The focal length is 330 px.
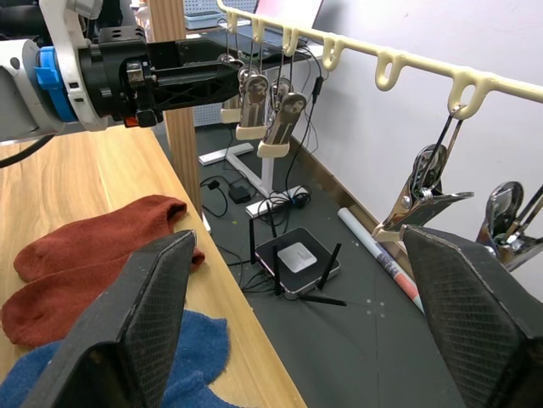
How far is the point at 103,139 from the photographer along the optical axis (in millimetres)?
559

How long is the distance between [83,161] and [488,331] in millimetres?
564

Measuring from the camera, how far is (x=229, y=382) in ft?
0.95

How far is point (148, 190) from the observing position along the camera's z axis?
0.46 metres

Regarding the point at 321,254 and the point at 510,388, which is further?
the point at 321,254

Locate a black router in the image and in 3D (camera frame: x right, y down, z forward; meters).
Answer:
[297, 259], at (0.084, 0.193, 1.113)

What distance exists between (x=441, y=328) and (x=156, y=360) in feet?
0.23

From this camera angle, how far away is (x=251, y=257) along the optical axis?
3.645 ft

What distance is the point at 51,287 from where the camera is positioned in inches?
12.44

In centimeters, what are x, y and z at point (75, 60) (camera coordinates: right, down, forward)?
(-11.8, -8.5, 19.7)

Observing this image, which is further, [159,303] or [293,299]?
[293,299]

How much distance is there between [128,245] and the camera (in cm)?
37.1

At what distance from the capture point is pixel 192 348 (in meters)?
0.30

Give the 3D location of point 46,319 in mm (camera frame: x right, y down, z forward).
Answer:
(-202, 104, 292)

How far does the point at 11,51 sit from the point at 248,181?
1.26 m

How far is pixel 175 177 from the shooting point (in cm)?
49.1

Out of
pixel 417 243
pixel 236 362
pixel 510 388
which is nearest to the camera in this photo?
pixel 510 388

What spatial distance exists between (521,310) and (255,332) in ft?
0.97
